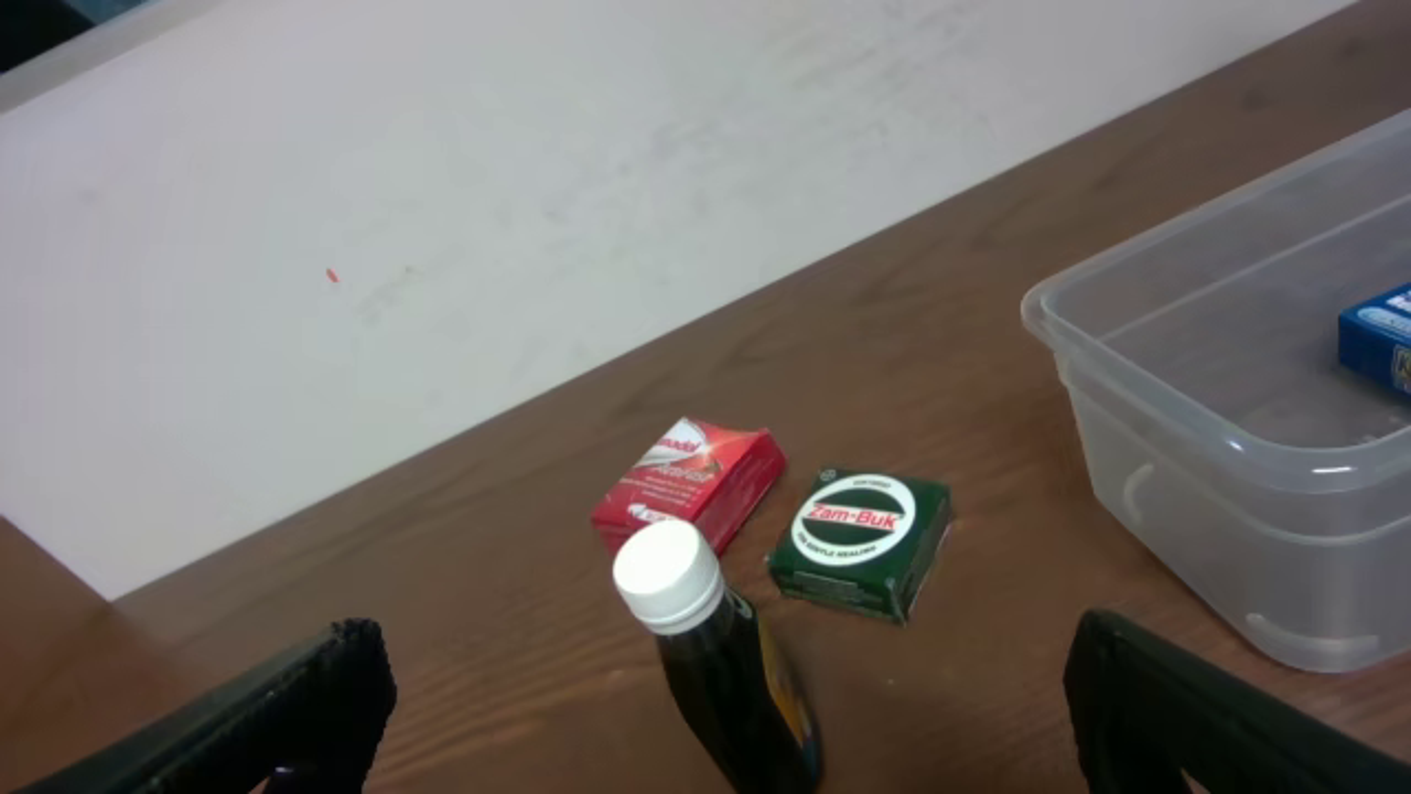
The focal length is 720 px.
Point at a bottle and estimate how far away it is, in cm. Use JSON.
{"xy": [741, 704], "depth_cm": 22.3}
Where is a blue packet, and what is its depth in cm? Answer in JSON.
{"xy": [1374, 323], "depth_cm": 28.2}
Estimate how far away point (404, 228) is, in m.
0.575
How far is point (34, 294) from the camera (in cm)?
55.7
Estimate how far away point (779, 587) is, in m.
0.334
